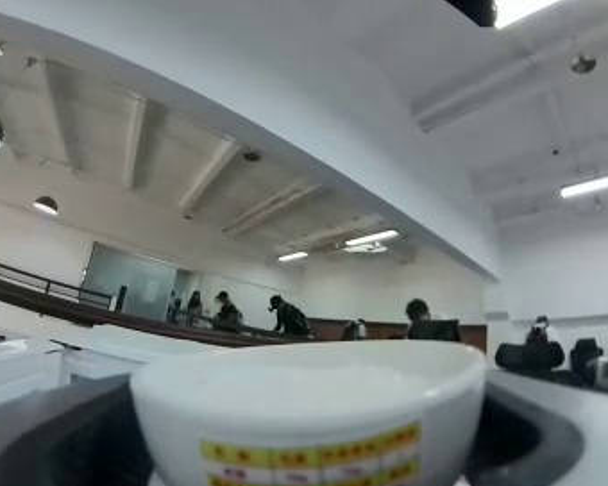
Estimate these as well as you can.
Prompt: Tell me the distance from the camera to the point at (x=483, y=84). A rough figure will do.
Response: 2.2 m

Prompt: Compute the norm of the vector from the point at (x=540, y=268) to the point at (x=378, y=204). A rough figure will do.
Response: 3.8 m

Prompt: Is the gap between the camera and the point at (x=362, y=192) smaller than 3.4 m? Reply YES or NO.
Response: YES

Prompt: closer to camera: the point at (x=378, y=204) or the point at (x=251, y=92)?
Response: The point at (x=251, y=92)

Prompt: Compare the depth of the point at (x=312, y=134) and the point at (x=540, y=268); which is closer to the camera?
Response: The point at (x=312, y=134)

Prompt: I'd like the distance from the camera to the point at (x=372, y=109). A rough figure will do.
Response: 2.3 m

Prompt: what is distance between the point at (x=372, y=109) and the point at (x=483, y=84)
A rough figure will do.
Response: 1.2 m

